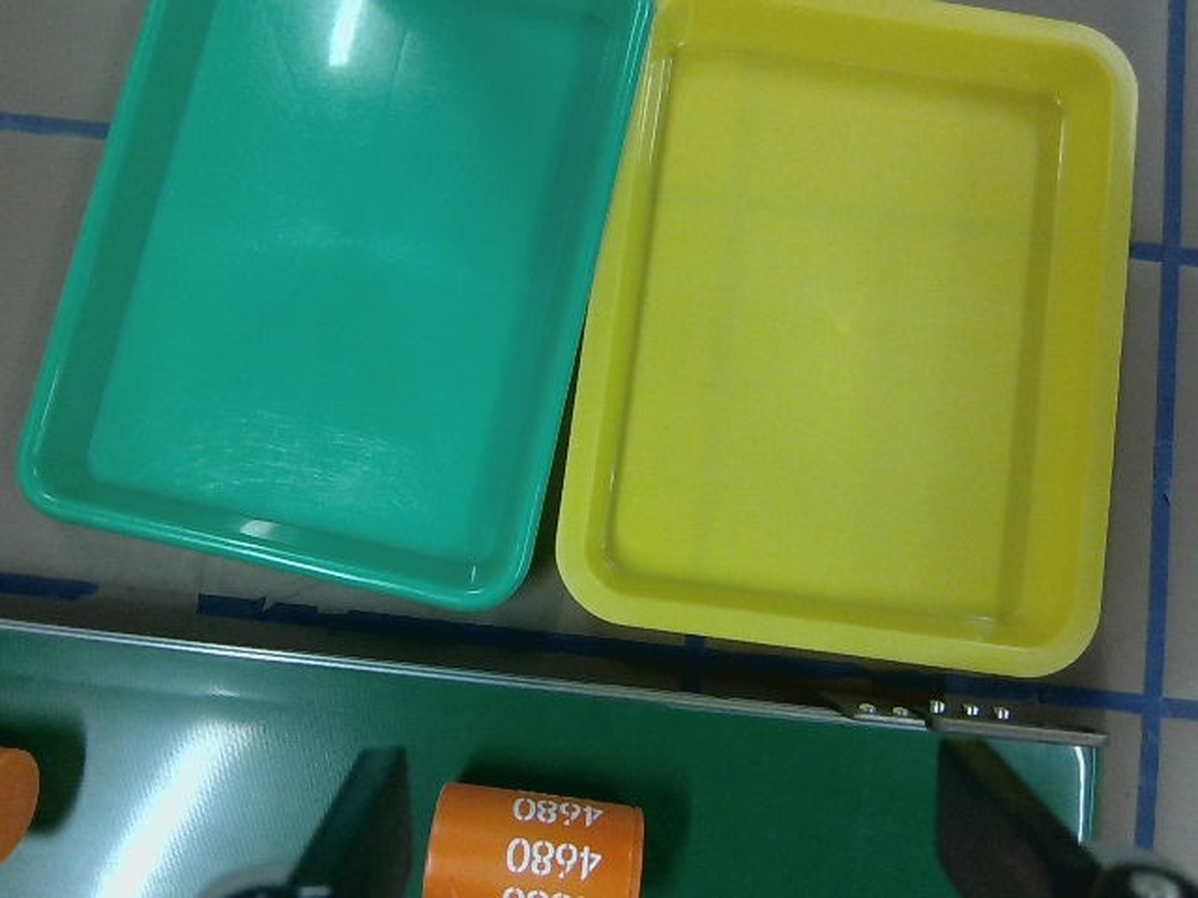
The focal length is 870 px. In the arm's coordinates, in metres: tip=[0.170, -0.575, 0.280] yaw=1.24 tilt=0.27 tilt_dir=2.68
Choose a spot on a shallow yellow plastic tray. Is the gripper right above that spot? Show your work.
Shallow yellow plastic tray: pixel (843, 438)
Where the gripper would land: (612, 653)
Gap right in the image ~ 0.120 m
Gap up in the image ~ 0.105 m
Image right, in the arm's axes = (cos(yaw), sin(yaw)) = (cos(1.24), sin(1.24)) = (0.325, 0.946)
Image up, in the arm's axes = (-sin(yaw), cos(yaw)) = (-0.946, 0.325)
Move = gap right * image right + gap up * image up = 0.120 * (0.325, 0.946) + 0.105 * (-0.946, 0.325) = (-0.060, 0.148) m
New position = tip + move = (0.170, -0.575) + (-0.060, 0.148) = (0.110, -0.427) m
Length of the move = sqrt((-0.060)**2 + 0.148**2) = 0.160 m
Lined up (within 0.02 m)? 0.160 >= 0.02, so no
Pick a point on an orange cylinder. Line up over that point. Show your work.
Orange cylinder: pixel (500, 842)
Where the gripper would land: (612, 653)
Gap right in the image ~ -0.048 m
Gap up in the image ~ -0.063 m
Image right, in the arm's axes = (cos(yaw), sin(yaw)) = (cos(1.24), sin(1.24)) = (0.325, 0.946)
Image up, in the arm's axes = (-sin(yaw), cos(yaw)) = (-0.946, 0.325)
Move = gap right * image right + gap up * image up = -0.048 * (0.325, 0.946) + (-0.063) * (-0.946, 0.325) = (0.044, -0.066) m
New position = tip + move = (0.170, -0.575) + (0.044, -0.066) = (0.214, -0.641) m
Length of the move = sqrt(0.044**2 + (-0.066)**2) = 0.079 m
Lined up to begin with (within 0.02 m)? 0.079 >= 0.02, so no
